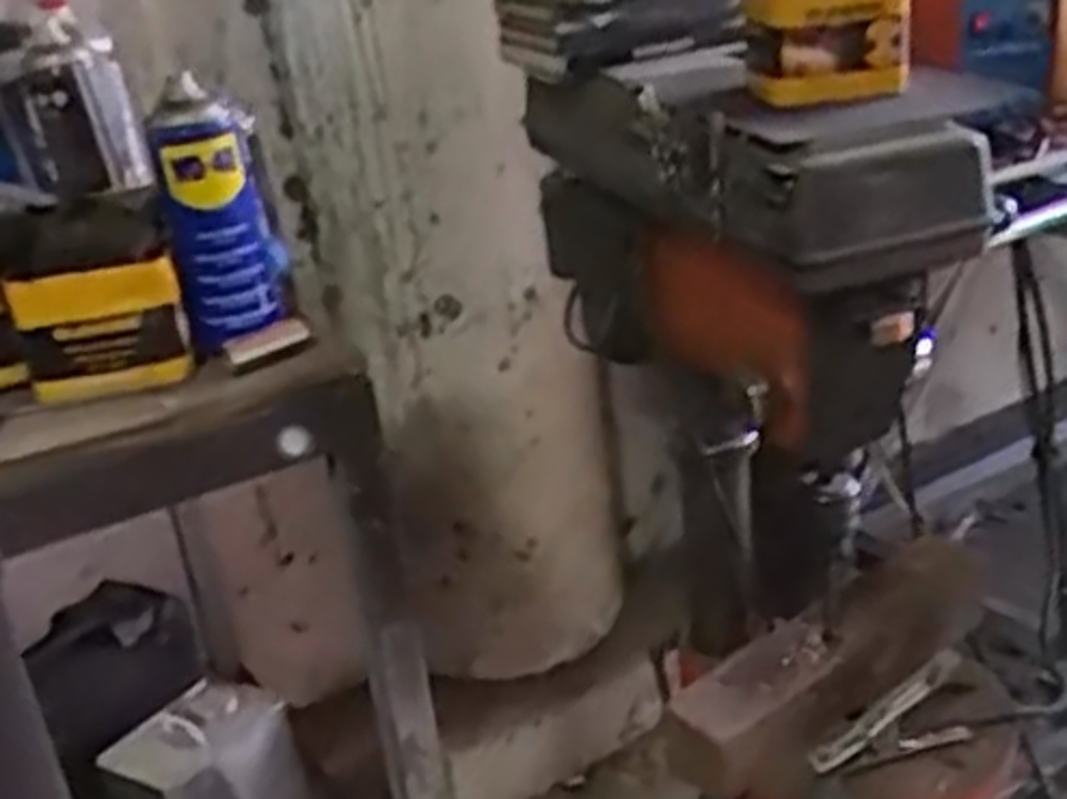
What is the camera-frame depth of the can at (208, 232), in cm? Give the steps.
Edges: (182, 72), (247, 335)
Actual size across the view ≈ 19.8 cm
Size in the image = √((247 - 182)² + (335 - 72)²) = 271 px
Focal length ≈ 1350 px
Distance from the camera = focal length × actual size / size in the image = 1350 × 19.8 / 271 = 98.6 cm
